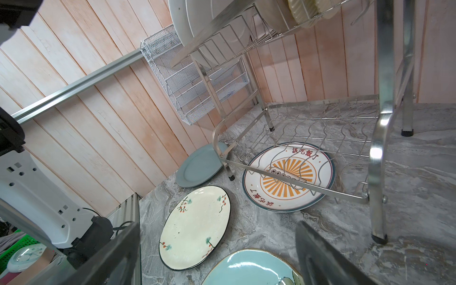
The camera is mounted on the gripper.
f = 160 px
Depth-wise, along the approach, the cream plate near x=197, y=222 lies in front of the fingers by 21.5 cm.
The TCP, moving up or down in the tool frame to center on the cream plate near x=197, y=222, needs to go 26.9 cm down.
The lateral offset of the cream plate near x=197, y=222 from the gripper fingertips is 5.8 cm to the left.
